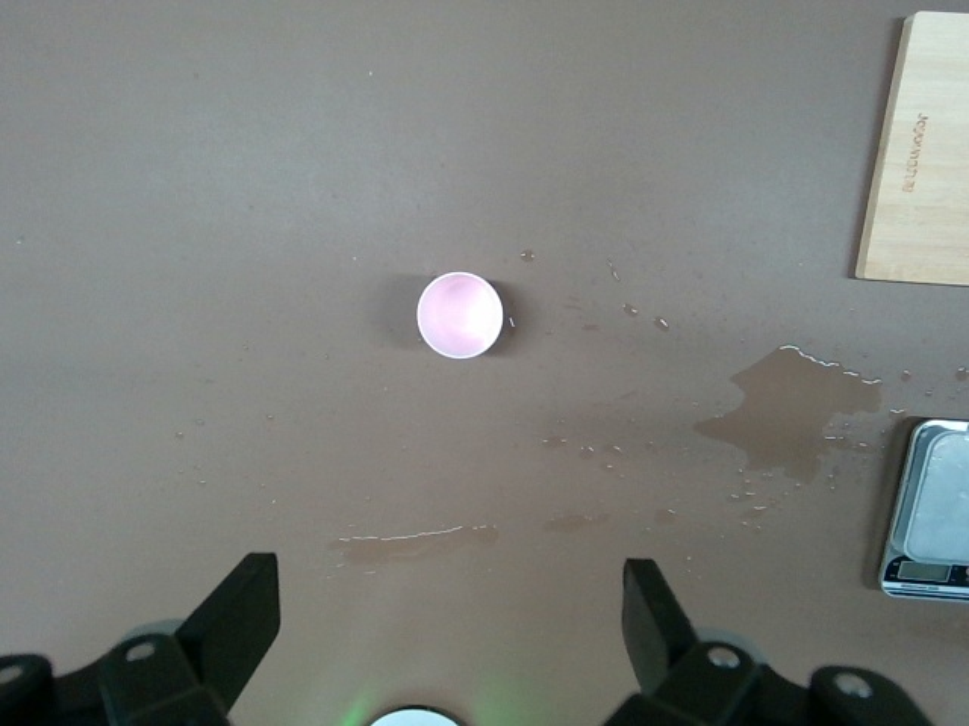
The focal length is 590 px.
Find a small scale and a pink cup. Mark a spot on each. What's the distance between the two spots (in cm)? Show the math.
Small scale: pixel (927, 551), depth ≈ 60.8 cm
Pink cup: pixel (459, 309), depth ≈ 57.5 cm
Gap across the image ≈ 54.7 cm
Depth gap = 60.8 - 57.5 = 3.3 cm
Distance = √(gap across the image² + depth gap²) = √(54.7² + 3.3²) = 54.8 cm
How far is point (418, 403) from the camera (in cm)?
62.5
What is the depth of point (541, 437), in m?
0.631
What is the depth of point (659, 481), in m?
0.639
